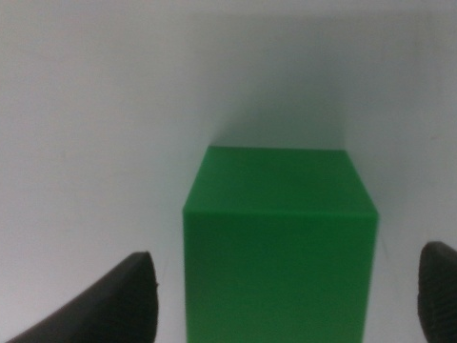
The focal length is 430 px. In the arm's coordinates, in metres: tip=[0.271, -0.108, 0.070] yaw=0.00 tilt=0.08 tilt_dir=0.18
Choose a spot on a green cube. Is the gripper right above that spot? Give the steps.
Green cube: pixel (279, 243)
Spot straight below the gripper: (291, 284)
Gap right in the image ≈ -0.003 m
Gap up in the image ≈ 0.014 m
Image right, in the arm's axes = (cos(yaw), sin(yaw)) = (cos(0.00), sin(0.00)) = (1.000, 0.000)
Image up, in the arm's axes = (-sin(yaw), cos(yaw)) = (0.000, 1.000)
Move = gap right × image right + gap up × image up = -0.003 × (1.000, 0.000) + 0.014 × (0.000, 1.000) = (-0.003, 0.014) m
New position = tip + move = (0.271, -0.108) + (-0.003, 0.014) = (0.268, -0.094) m
Distance to move = √((-0.003)² + 0.014²) = 0.014 m
Lined up (within 0.02 m)? 0.014 < 0.02, so yes
